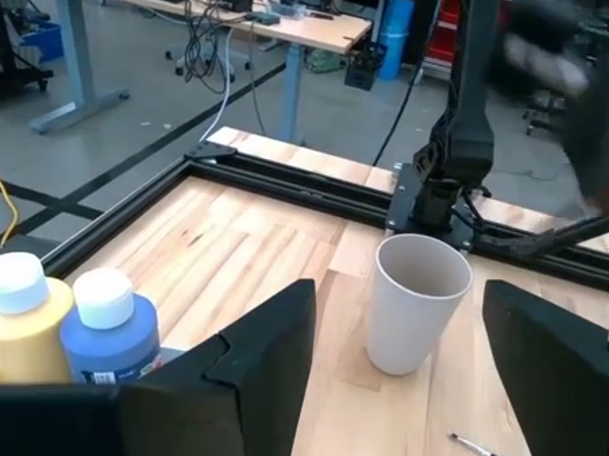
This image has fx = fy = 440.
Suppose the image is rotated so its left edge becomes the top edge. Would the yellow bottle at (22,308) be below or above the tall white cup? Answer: Above
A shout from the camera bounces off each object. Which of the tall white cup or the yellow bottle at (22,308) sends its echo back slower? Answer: The tall white cup
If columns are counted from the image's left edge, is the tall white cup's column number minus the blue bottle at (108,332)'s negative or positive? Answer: Positive
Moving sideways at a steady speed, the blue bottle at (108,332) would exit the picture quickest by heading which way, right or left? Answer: Left
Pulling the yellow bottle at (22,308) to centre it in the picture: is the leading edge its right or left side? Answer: Right
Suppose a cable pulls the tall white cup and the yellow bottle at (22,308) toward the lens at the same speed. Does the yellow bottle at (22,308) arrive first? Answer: Yes
